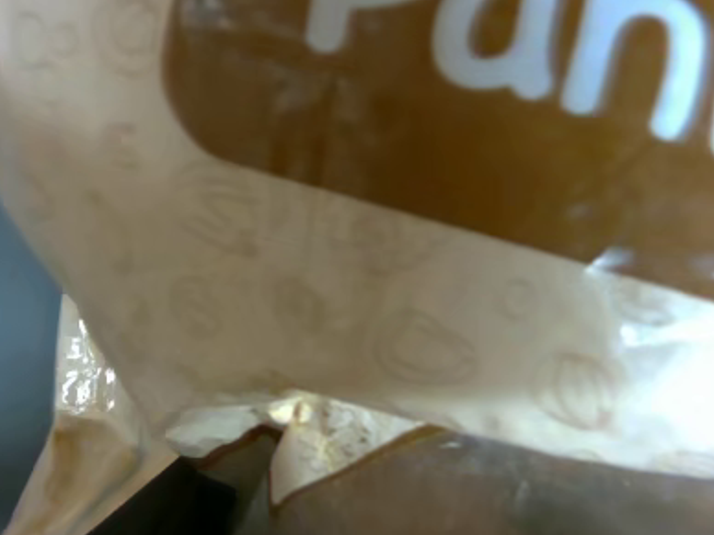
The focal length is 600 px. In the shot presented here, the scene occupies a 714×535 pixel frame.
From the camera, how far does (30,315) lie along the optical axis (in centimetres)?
10.9

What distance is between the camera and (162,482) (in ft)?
0.260

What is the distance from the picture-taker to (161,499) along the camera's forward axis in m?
0.075

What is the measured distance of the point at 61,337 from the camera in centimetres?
11.0

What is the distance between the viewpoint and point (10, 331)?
0.359 feet
